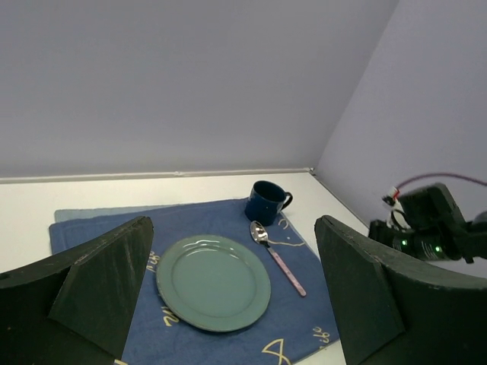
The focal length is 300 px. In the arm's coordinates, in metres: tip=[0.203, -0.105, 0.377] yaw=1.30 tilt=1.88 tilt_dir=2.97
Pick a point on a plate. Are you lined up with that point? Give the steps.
Plate: pixel (213, 284)
Where the gripper would land if lowered straight down: below the picture
Error right in the picture ≈ 0.052 m
Error up in the picture ≈ 0.255 m
Picture right, in the arm's axes = (cos(yaw), sin(yaw)) = (cos(1.30), sin(1.30)) = (0.267, 0.964)
Picture up, in the arm's axes = (-sin(yaw), cos(yaw)) = (-0.964, 0.267)
Move = error right × picture right + error up × picture up = 0.052 × (0.267, 0.964) + 0.255 × (-0.964, 0.267) = (-0.232, 0.118) m
Target = tip + move = (0.203, -0.105) + (-0.232, 0.118) = (-0.029, 0.013) m
Distance to move = √((-0.232)² + 0.118²) = 0.260 m
Lined up (within 0.02 m)? 0.260 ≥ 0.02, so no
